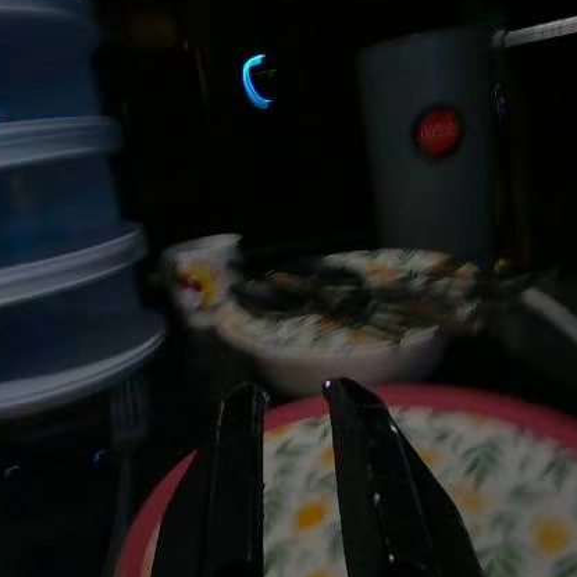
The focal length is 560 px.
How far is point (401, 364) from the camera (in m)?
0.321
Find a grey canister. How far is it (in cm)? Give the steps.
Location: (433, 148)
Edge pixels: (368, 147), (492, 145)
Size in pixels = sqrt((492 - 368)^2 + (147 - 145)^2) = 124 px
Physical size ≈ 10.9 cm
Distance = focal length * physical size / size in pixels = 560 * 10.9 / 124 = 49.2 cm
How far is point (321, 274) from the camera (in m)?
0.436
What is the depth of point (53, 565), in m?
0.258
